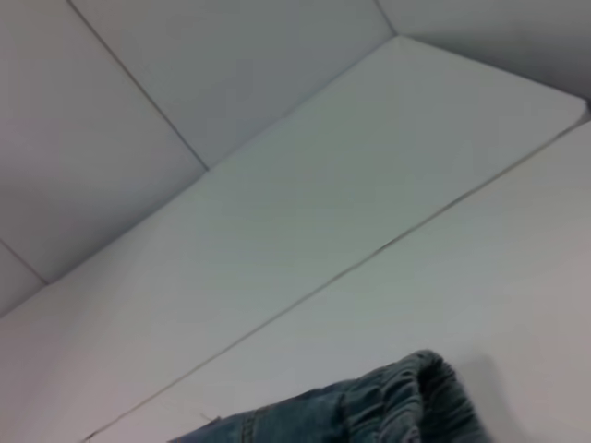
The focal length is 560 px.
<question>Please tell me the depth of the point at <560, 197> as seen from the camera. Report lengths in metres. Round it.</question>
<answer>0.35 m</answer>
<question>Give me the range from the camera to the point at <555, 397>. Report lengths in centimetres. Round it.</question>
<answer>25 cm</answer>
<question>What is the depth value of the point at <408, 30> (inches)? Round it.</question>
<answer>34 in</answer>
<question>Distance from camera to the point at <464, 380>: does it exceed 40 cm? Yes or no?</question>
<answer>no</answer>
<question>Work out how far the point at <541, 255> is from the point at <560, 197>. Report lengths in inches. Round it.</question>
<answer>2 in</answer>
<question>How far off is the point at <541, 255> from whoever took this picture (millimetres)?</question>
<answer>322 mm</answer>
